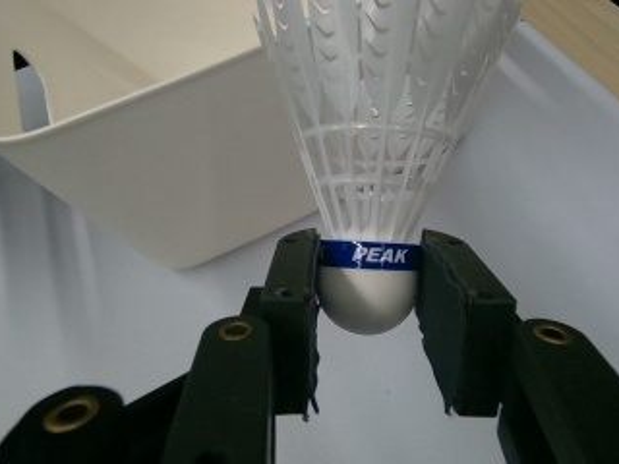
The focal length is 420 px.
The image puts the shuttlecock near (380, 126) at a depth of 0.073 m.
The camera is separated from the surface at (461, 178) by 0.284 m.
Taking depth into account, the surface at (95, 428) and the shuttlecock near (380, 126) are 0.063 m apart.
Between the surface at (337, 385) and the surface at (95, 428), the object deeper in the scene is the surface at (337, 385).
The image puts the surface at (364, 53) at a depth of 0.069 m.
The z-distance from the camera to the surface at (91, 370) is 0.266 m.
